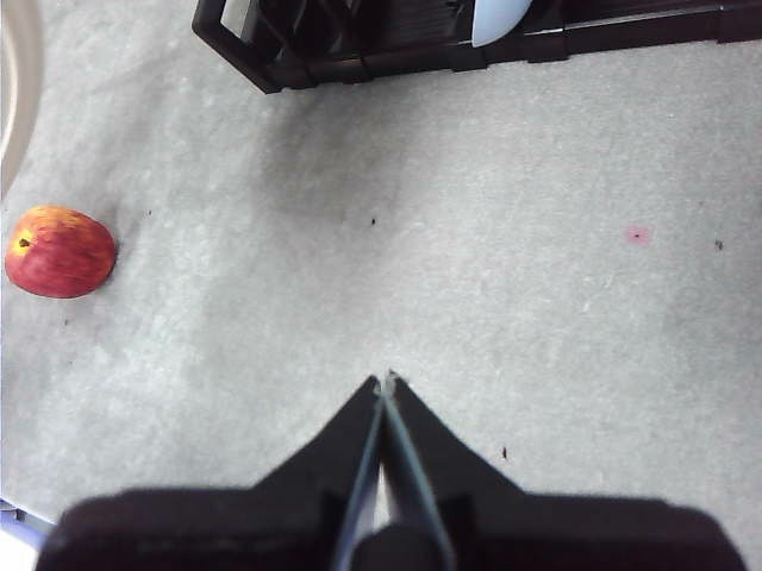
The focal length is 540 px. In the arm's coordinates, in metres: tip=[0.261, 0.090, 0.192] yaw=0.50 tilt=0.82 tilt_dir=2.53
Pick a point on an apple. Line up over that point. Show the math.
Apple: at (62, 252)
Spot straight below the gripper: (542, 450)
Error right in the picture ≈ -0.331 m
Error up in the picture ≈ 0.145 m
Picture right, in the arm's axes = (cos(yaw), sin(yaw)) = (cos(0.50), sin(0.50)) = (0.878, 0.479)
Picture up, in the arm's axes = (-sin(yaw), cos(yaw)) = (-0.479, 0.878)
Move = error right × picture right + error up × picture up = -0.331 × (0.878, 0.479) + 0.145 × (-0.479, 0.878) = (-0.360, -0.031) m
New position = tip + move = (0.261, 0.090) + (-0.360, -0.031) = (-0.099, 0.059) m
Distance to move = √((-0.360)² + (-0.031)²) = 0.361 m
Already lined up (within 0.02 m)? 0.361 ≥ 0.02, so no
